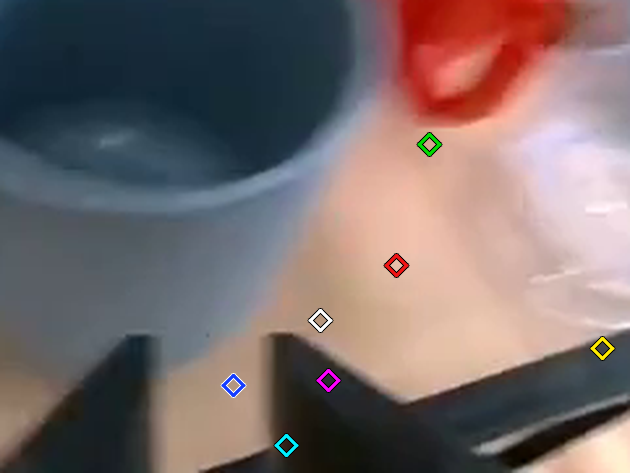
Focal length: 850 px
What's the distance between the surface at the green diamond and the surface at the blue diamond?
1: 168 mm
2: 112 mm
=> 1
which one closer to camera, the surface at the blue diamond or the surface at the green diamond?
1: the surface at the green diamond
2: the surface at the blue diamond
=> 2
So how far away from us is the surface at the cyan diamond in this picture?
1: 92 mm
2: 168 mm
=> 1
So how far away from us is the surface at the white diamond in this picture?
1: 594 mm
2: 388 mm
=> 2
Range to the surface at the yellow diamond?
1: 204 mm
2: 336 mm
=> 1
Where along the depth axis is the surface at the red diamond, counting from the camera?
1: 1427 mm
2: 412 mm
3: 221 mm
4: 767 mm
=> 2
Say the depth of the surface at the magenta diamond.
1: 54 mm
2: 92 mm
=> 2
